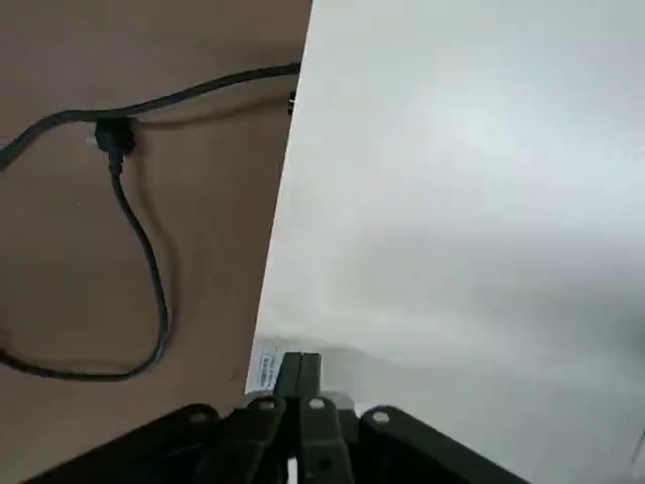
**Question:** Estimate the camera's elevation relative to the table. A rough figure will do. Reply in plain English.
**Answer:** The camera is at 16 centimetres.

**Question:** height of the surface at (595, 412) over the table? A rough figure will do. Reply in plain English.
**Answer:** It's 0 centimetres up.

